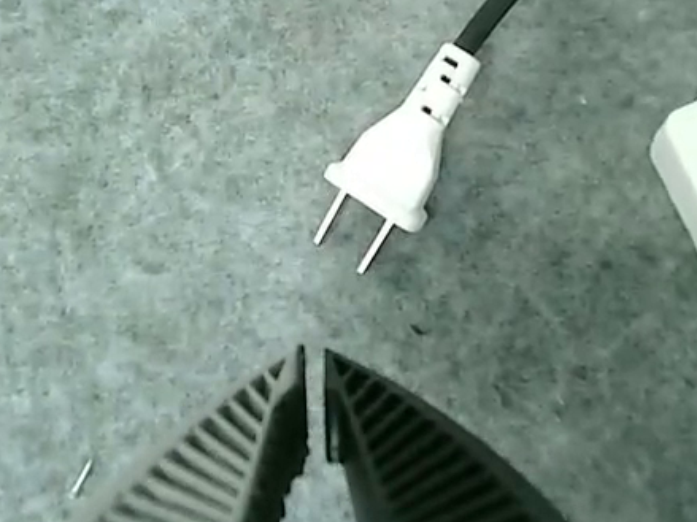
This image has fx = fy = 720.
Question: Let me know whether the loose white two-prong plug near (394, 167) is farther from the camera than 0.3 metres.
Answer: no

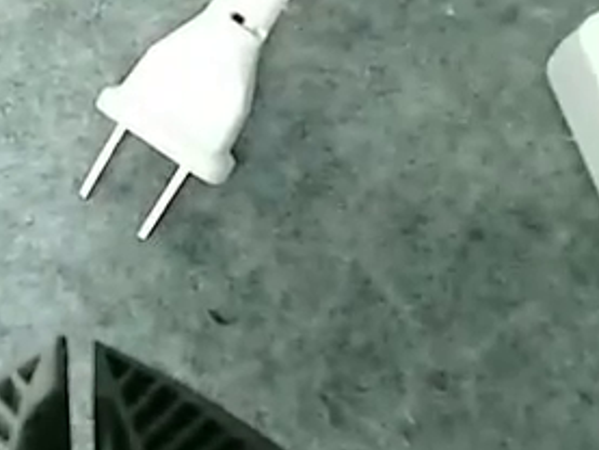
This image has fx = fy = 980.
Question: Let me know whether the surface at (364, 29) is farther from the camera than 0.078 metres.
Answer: yes

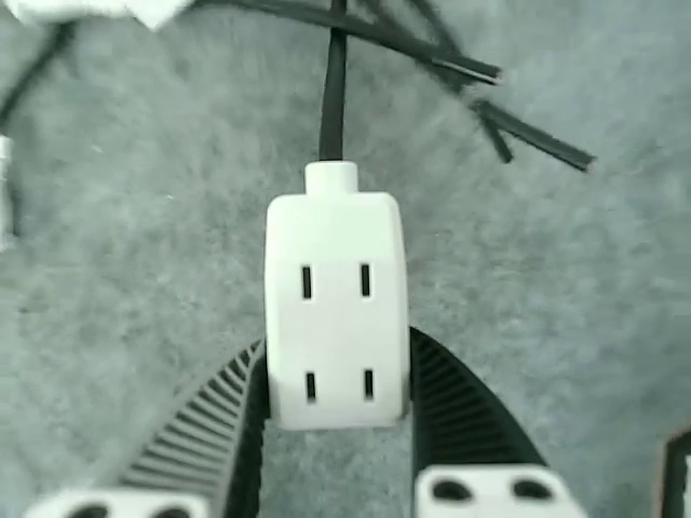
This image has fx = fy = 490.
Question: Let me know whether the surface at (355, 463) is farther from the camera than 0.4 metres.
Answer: no

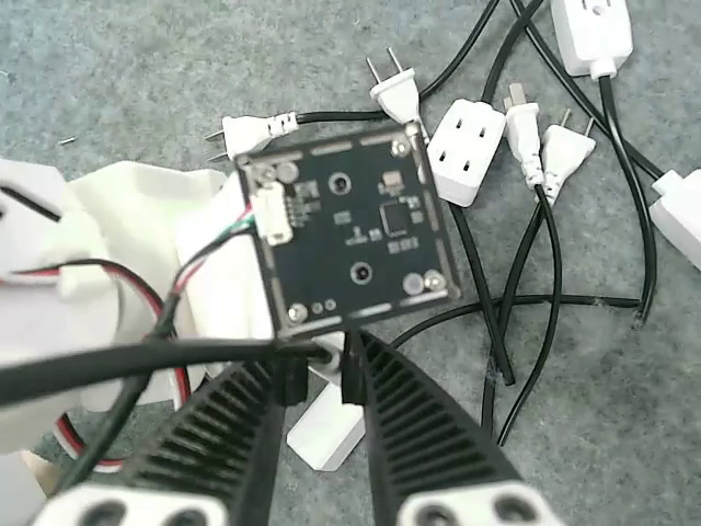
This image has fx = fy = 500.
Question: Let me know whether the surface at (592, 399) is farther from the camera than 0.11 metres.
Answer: yes

